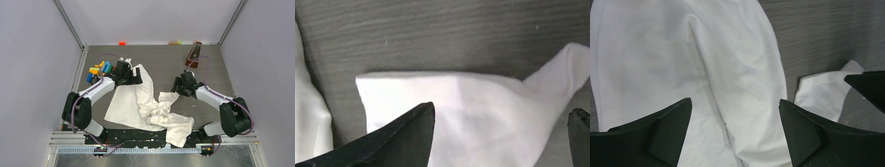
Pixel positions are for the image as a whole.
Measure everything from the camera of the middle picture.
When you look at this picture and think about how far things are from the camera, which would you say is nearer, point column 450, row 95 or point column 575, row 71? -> Point column 575, row 71.
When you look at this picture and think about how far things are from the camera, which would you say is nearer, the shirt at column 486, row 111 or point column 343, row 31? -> The shirt at column 486, row 111.
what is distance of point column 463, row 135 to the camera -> 189 millimetres.
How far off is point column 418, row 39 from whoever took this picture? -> 195 millimetres.
